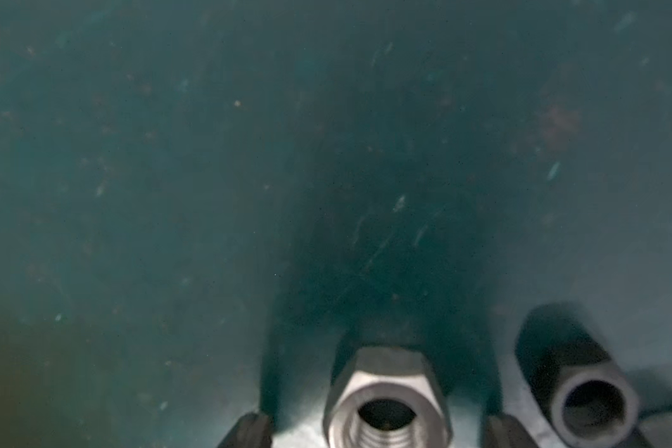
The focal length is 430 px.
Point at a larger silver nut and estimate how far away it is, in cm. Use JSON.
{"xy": [382, 428], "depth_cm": 9.6}
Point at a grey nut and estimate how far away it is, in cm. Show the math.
Position in the image: (580, 386)
Opposite edges: (549, 419), (621, 371)
Apparent size = sqrt((621 - 549)^2 + (419 - 371)^2) = 87 px
Physical size: about 1.7 cm
Distance = focal length * physical size / apparent size = 430 * 1.7 / 87 = 8.4 cm
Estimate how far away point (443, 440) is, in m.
0.09
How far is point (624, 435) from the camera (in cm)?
8.6
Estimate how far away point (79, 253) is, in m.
0.10
